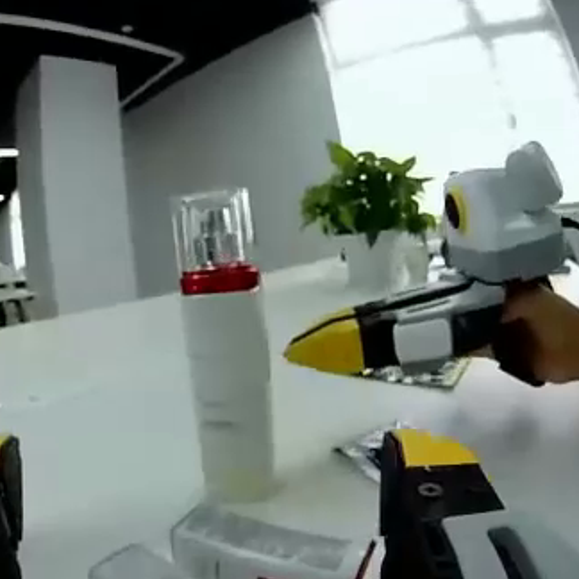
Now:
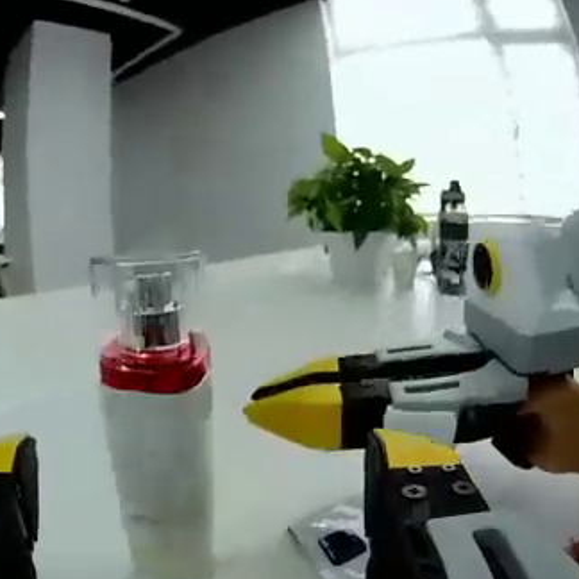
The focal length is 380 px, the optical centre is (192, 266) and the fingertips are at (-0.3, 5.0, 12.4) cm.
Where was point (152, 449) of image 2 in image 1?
[223, 348]
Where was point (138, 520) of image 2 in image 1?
[213, 425]
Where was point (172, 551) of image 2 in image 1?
[241, 456]
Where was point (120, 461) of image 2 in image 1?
[196, 366]
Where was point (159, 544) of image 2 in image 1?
[231, 445]
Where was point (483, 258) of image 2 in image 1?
[451, 204]
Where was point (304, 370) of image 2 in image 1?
[327, 318]
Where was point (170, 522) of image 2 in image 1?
[240, 425]
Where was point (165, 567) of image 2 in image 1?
[234, 476]
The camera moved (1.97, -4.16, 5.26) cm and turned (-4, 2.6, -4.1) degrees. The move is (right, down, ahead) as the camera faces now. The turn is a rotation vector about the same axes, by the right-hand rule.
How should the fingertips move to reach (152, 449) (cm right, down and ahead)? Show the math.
Match in image 1: (223, 348)
Lens distortion: too large to triangulate
Depth ≈ 12.6 cm
Right of the camera ≈ -1.4 cm
Down from the camera ≈ 6.6 cm
From the fingertips = (right, down, depth) − fingertips = (-1.4, 6.6, 12.6) − (-0.3, 5.0, 12.4) = (-1.1, 1.6, 0.2) cm
Between the fingers? maybe
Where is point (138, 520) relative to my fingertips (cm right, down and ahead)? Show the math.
Match in image 1: (213, 425)
Lens distortion: too large to triangulate
Depth ≈ 13.5 cm
Right of the camera ≈ -2.3 cm
Down from the camera ≈ 10.9 cm
From the fingertips = (right, down, depth) − fingertips = (-2.3, 10.9, 13.5) − (-0.3, 5.0, 12.4) = (-2.0, 5.9, 1.1) cm
Between the fingers? no
